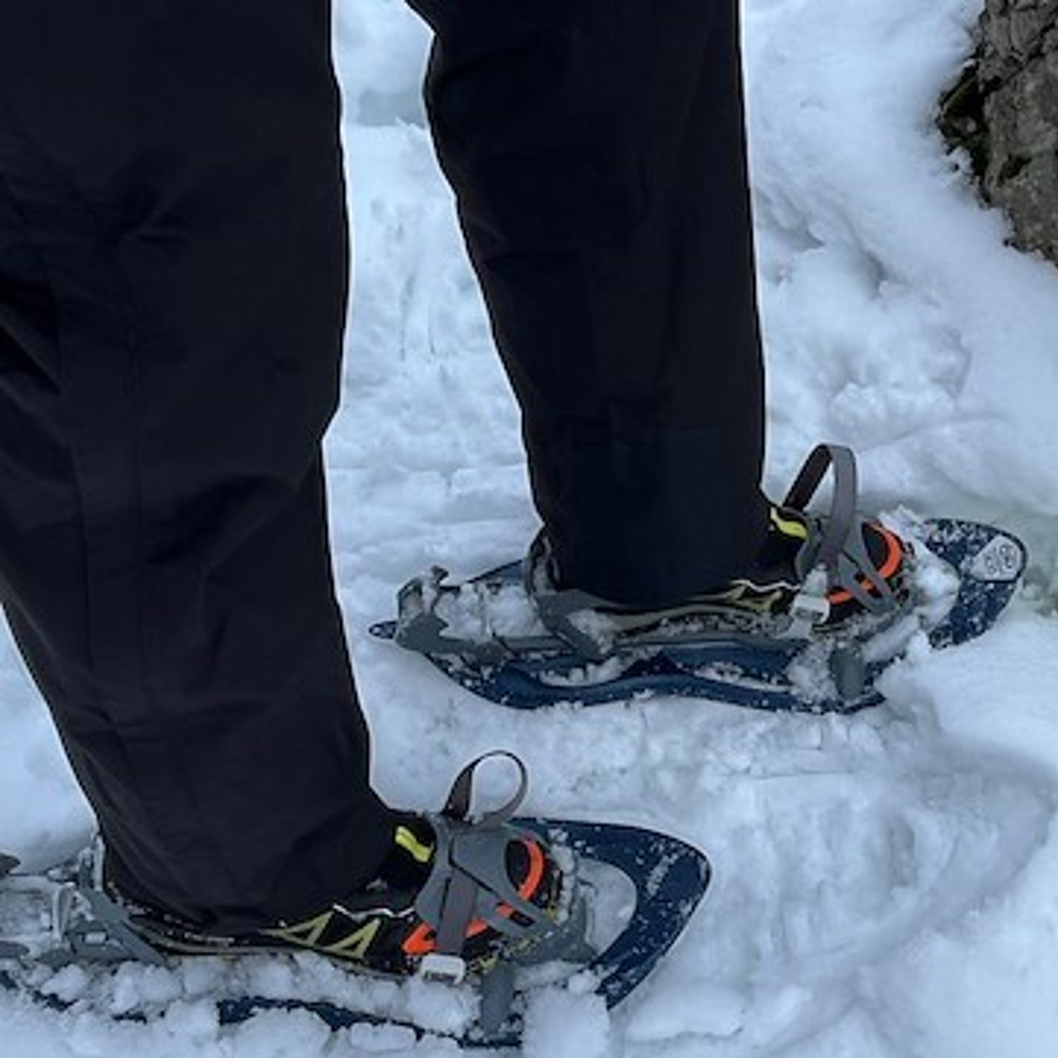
In the real scene, the snowshoe at <725, 628> and the hiking boot at <400, 909> are separated by 1.1 ft, point to point.
The gray binding strap at <470, 871> appears at a camera distance of 4.6 ft.
Relative to the camera, the snowshoe at <725, 628> sits at a depth of 5.1 ft.
The depth gap between point <608, 227> and the farther point <13, 719> is 0.8 ft.
